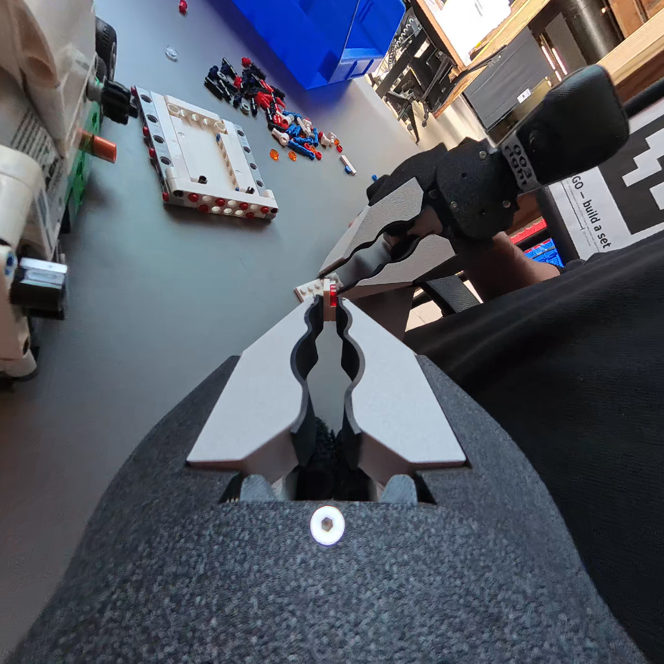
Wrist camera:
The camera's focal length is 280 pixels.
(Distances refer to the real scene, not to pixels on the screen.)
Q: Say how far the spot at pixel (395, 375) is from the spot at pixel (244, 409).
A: 47 millimetres
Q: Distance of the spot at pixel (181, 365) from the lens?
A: 139 millimetres
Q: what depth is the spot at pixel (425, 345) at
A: 303 millimetres
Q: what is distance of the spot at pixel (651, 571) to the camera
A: 139 millimetres
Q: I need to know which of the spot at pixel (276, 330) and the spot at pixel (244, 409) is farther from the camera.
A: The spot at pixel (276, 330)
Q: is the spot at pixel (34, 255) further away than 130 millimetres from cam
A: No
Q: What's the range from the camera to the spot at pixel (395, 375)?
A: 89 millimetres
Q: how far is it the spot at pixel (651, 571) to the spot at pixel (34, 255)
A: 293 millimetres
